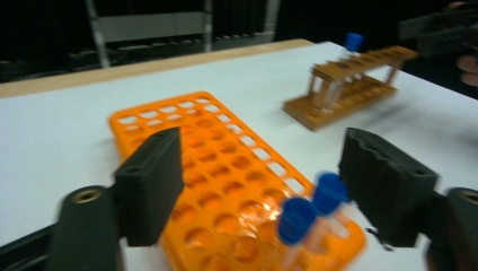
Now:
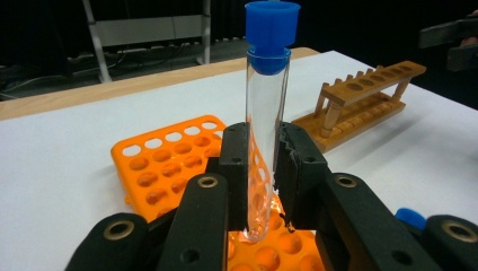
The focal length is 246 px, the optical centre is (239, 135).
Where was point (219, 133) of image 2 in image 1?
[212, 107]
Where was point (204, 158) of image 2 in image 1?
[196, 126]
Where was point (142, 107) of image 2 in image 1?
[140, 89]
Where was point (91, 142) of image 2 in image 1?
[91, 118]
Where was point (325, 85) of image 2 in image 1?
[315, 65]
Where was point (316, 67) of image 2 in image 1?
[311, 56]
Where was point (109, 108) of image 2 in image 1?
[109, 89]
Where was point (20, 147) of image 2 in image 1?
[23, 120]
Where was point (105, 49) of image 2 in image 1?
[107, 45]
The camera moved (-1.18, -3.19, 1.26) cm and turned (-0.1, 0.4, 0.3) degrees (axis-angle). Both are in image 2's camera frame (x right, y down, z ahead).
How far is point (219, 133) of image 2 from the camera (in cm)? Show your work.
Same point in image 1: (212, 107)
Lens distortion: small
Without the rotation = (212, 107) rotated by (0.1, -0.4, -0.3) degrees = (210, 107)
Parallax in y = 107 - 133 = -26 px
Pixels from centre = 107 - 135 = -28 px
Depth = (focal length * move down - pixels from centre * move ahead) / parallax = (246 * (-3.19) - (-28) * 1.26) / (-26) = (-784.74 - (-35.28)) / (-26) = -749.46 / (-26) = 28.8 cm
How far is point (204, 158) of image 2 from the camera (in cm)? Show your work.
Same point in image 1: (196, 126)
Lens distortion: small
Without the rotation = (196, 126) rotated by (0.1, -0.4, -0.3) degrees = (194, 126)
Parallax in y = 126 - 158 = -32 px
Pixels from centre = 126 - 135 = -9 px
Depth = (focal length * move down - pixels from centre * move ahead) / parallax = (246 * (-3.19) - (-9) * 1.26) / (-32) = (-784.74 - (-11.34)) / (-32) = -773.4 / (-32) = 24.2 cm
